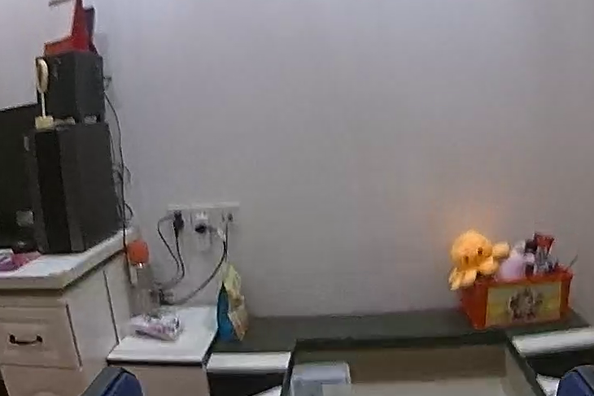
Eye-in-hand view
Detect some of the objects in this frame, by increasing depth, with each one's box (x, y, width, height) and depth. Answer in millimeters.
1. black computer tower: [28, 122, 94, 132], 1254 mm
2. red storage box: [459, 268, 114, 61], 1430 mm
3. yellow plush toy: [449, 229, 61, 62], 1451 mm

